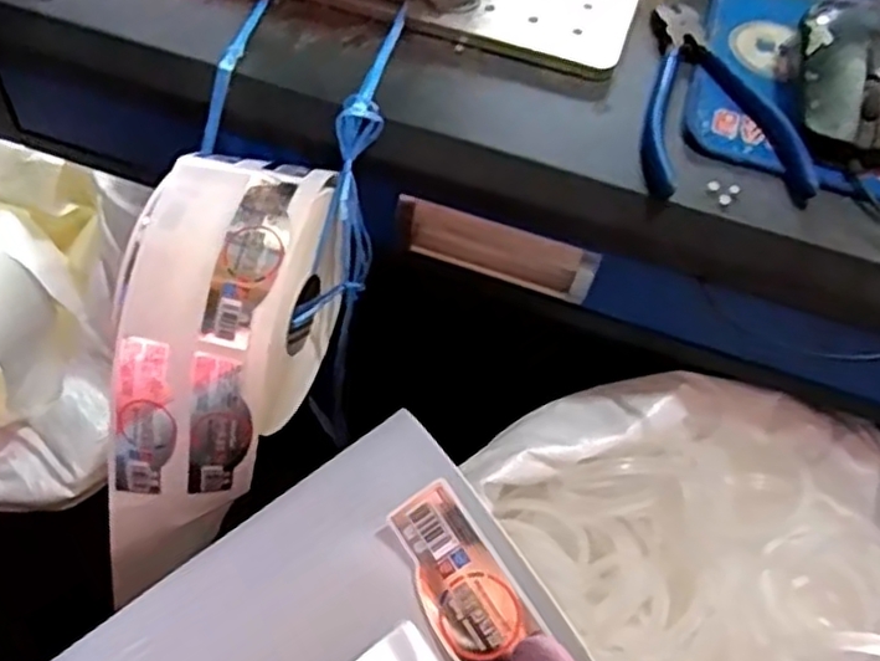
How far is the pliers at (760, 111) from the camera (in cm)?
41.2
